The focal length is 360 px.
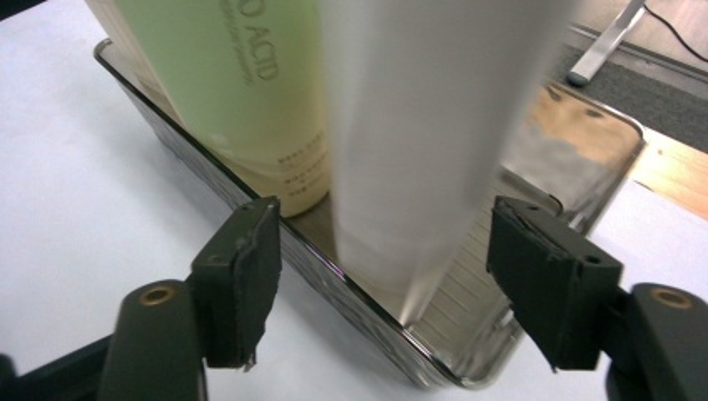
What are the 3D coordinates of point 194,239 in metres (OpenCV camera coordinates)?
(-0.100, 0.024, 0.229)

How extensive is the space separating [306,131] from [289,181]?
0.035 meters

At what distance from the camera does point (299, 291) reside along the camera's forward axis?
0.211 metres

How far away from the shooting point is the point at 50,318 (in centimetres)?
20.6

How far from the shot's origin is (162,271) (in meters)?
0.219

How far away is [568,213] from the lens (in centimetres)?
21.9

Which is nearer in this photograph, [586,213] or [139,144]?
[586,213]

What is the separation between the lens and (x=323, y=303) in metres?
0.208

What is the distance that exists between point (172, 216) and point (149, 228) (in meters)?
0.016

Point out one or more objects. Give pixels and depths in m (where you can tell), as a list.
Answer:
- green bottle (242,92): 0.139 m
- white bottle (434,142)
- ribbed tray (601,157): 0.197 m

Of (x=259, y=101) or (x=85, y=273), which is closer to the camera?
(x=259, y=101)

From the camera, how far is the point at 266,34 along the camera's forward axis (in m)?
0.123

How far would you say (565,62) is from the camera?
4.056 feet

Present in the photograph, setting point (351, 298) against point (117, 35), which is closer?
point (351, 298)

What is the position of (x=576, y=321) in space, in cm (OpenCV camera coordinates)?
(4.5, 2.4, 7.2)

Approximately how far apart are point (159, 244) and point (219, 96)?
131mm

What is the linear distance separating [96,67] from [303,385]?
0.315m

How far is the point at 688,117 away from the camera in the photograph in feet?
3.666
